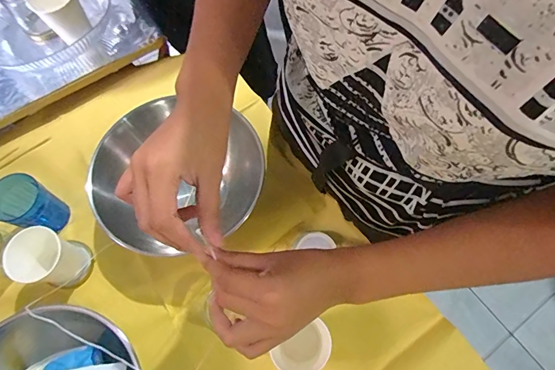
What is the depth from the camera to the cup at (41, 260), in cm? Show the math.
Edge pixels: (1, 253), (92, 259)
Actual size across the line of sight ~ 12.8 cm
Size in the image = sqrt((92 - 1)**2 + (259 - 253)**2) = 91 px
Focal length ~ 380 px
Distance = focal length * actual size / size in the image = 380 * 12.8 / 91 = 53.5 cm
